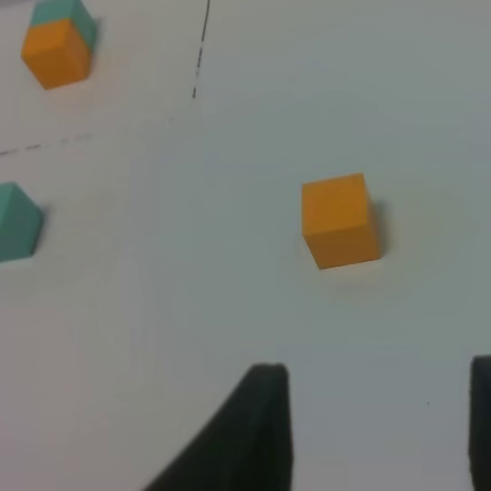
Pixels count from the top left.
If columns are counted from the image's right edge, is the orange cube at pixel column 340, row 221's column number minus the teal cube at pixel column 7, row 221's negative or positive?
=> negative
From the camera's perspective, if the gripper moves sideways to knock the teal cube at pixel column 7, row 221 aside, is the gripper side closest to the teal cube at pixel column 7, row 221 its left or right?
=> left
